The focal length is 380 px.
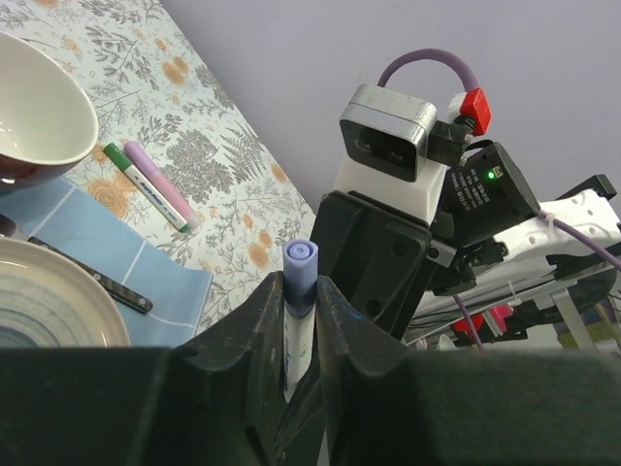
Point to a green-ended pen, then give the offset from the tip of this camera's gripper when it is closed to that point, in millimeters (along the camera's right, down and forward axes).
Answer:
(116,155), offset (-197, -104, 253)

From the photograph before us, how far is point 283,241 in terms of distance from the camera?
2.009ft

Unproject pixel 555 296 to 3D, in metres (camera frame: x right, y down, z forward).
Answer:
(0.486, 0.115, 0.725)

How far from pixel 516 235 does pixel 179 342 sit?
0.331m

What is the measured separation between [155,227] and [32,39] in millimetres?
230

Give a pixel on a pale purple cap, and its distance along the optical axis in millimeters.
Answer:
(300,270), 129 millimeters

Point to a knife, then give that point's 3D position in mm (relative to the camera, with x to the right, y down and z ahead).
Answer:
(122,292), at (-161, 50, 339)

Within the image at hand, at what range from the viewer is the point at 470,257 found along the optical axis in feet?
1.045

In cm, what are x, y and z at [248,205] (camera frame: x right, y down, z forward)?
(-8.2, -4.7, 57.9)

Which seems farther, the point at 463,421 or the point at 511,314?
the point at 511,314

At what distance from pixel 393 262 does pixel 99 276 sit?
10.19 inches

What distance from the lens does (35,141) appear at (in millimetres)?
312

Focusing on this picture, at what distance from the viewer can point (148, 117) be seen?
1.582 feet

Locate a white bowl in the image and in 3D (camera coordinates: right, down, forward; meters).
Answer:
(44,116), at (-0.212, -0.098, 0.309)

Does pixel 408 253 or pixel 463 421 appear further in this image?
pixel 408 253

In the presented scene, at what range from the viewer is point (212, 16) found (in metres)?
0.666

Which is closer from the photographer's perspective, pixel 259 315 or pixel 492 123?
pixel 259 315

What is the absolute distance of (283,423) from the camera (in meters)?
0.177

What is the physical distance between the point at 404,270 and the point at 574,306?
0.732 metres

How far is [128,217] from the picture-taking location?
38.9 cm

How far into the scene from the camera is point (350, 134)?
0.192 metres

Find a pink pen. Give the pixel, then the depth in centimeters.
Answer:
(173, 188), 43.4 centimeters
